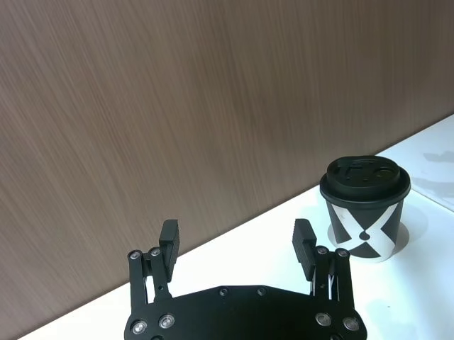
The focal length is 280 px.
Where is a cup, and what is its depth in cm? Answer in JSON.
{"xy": [364, 189], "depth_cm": 27.4}
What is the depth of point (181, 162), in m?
0.386
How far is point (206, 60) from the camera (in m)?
0.359
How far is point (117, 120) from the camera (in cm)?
33.5
